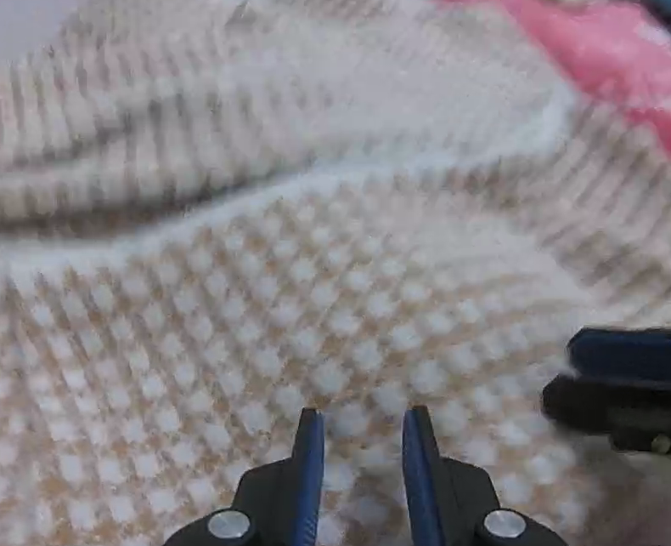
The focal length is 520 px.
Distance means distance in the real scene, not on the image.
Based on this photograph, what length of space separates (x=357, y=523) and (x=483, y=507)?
5.2 cm

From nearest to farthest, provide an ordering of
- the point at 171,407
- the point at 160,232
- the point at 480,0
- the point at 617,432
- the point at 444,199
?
the point at 617,432 < the point at 171,407 < the point at 160,232 < the point at 444,199 < the point at 480,0

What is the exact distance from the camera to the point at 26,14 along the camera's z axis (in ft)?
1.298

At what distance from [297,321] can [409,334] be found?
0.035 meters

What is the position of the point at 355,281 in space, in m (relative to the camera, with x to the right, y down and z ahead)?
(0.006, 0.003, 0.167)

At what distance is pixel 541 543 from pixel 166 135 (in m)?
0.202

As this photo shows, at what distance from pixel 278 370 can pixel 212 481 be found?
3.8 centimetres

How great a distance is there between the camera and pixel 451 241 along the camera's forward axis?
0.192 meters

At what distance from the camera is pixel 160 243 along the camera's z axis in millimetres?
179

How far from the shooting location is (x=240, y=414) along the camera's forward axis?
14.5 centimetres

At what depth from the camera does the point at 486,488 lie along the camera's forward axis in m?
0.087

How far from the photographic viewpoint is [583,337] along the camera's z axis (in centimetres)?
14.4

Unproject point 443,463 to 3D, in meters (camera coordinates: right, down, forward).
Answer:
(0.021, 0.037, 0.095)

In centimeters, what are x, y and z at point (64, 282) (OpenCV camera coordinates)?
(-9.5, 0.2, 16.6)

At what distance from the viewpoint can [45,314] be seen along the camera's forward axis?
0.525 feet

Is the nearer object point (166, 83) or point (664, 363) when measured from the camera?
point (664, 363)

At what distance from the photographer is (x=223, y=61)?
259 millimetres

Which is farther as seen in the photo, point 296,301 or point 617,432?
point 296,301

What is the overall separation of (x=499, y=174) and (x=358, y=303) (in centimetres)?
12.1

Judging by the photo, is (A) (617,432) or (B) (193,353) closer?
(A) (617,432)

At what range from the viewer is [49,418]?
13.8 cm

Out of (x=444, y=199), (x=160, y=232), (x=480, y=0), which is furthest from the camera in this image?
(x=480, y=0)

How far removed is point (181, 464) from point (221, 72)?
18.8 centimetres
